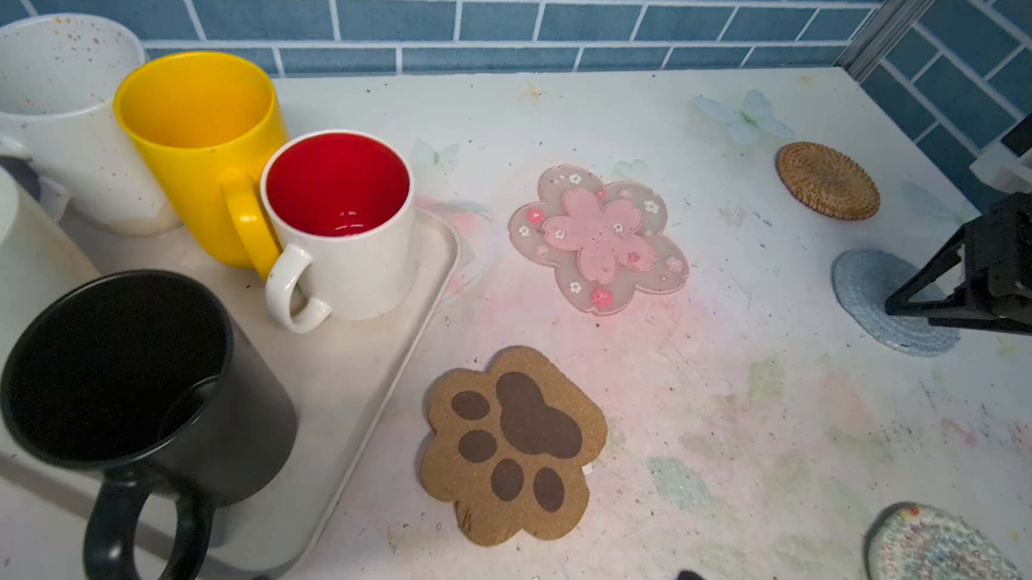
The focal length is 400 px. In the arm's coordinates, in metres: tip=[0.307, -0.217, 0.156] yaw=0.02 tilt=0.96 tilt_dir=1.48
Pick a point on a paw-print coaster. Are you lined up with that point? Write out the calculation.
Paw-print coaster: pixel (511, 447)
Where the gripper would land if it went straight down: (432, 577)
Offset right in the image ≈ 0.046 m
Offset up in the image ≈ 0.070 m
Image right, in the arm's axes = (cos(yaw), sin(yaw)) = (cos(0.02), sin(0.02)) = (1.000, 0.020)
Image up, in the arm's axes = (-sin(yaw), cos(yaw)) = (-0.020, 1.000)
Move = offset right * image right + offset up * image up = 0.046 * (1.000, 0.020) + 0.070 * (-0.020, 1.000) = (0.045, 0.071) m
Target = tip + move = (0.307, -0.217) + (0.045, 0.071) = (0.352, -0.146) m
Length of the move = sqrt(0.045^2 + 0.071^2) = 0.084 m
Lined up (within 0.02 m)? 0.084 >= 0.02, so no
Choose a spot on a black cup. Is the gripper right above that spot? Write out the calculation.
Black cup: pixel (130, 390)
Where the gripper would land if it went straight down: (432, 577)
Offset right in the image ≈ -0.163 m
Offset up in the image ≈ 0.081 m
Image right, in the arm's axes = (cos(yaw), sin(yaw)) = (cos(0.02), sin(0.02)) = (1.000, 0.020)
Image up, in the arm's axes = (-sin(yaw), cos(yaw)) = (-0.020, 1.000)
Move = offset right * image right + offset up * image up = -0.163 * (1.000, 0.020) + 0.081 * (-0.020, 1.000) = (-0.165, 0.078) m
Target = tip + move = (0.307, -0.217) + (-0.165, 0.078) = (0.142, -0.139) m
Length of the move = sqrt((-0.165)^2 + 0.078^2) = 0.183 m
Lined up (within 0.02 m)? 0.183 >= 0.02, so no
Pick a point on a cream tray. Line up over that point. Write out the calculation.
Cream tray: pixel (347, 372)
Where the gripper would land if it went straight down: (432, 577)
Offset right in the image ≈ -0.063 m
Offset up in the image ≈ 0.113 m
Image right, in the arm's axes = (cos(yaw), sin(yaw)) = (cos(0.02), sin(0.02)) = (1.000, 0.020)
Image up, in the arm's axes = (-sin(yaw), cos(yaw)) = (-0.020, 1.000)
Move = offset right * image right + offset up * image up = -0.063 * (1.000, 0.020) + 0.113 * (-0.020, 1.000) = (-0.065, 0.112) m
Target = tip + move = (0.307, -0.217) + (-0.065, 0.112) = (0.242, -0.105) m
Length of the move = sqrt((-0.065)^2 + 0.112^2) = 0.129 m
Lined up before moving (within 0.02 m)? 0.129 >= 0.02, so no
